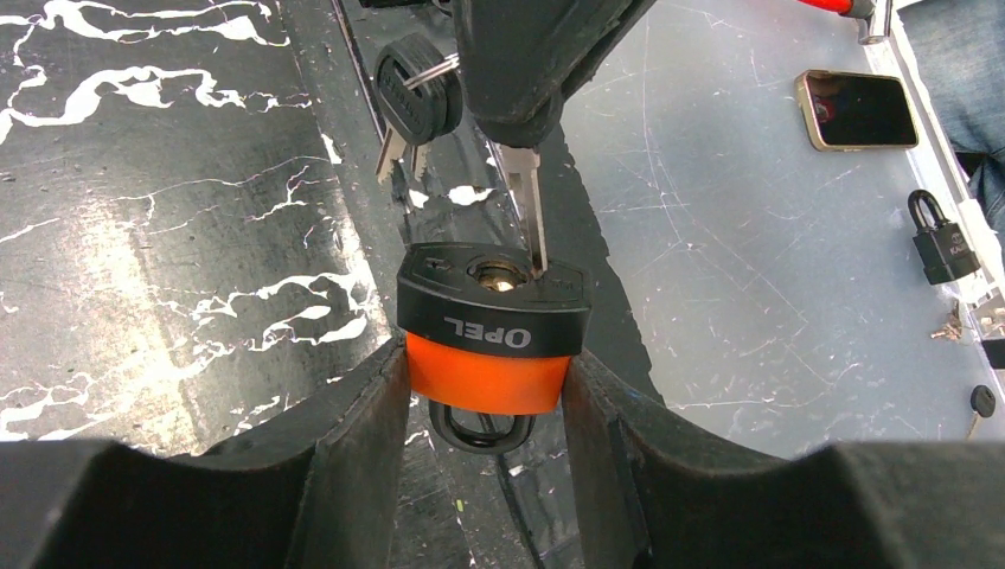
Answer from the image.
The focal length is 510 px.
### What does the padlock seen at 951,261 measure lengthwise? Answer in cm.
It's about 9.1 centimetres long.

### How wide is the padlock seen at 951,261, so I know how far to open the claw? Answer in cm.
About 4.5 centimetres.

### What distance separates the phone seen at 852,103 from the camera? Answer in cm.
The camera is 47.3 centimetres from the phone seen at 852,103.

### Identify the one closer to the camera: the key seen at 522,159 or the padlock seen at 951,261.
Pretty sure it's the key.

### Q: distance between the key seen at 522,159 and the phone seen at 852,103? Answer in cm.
Approximately 51.6 centimetres.

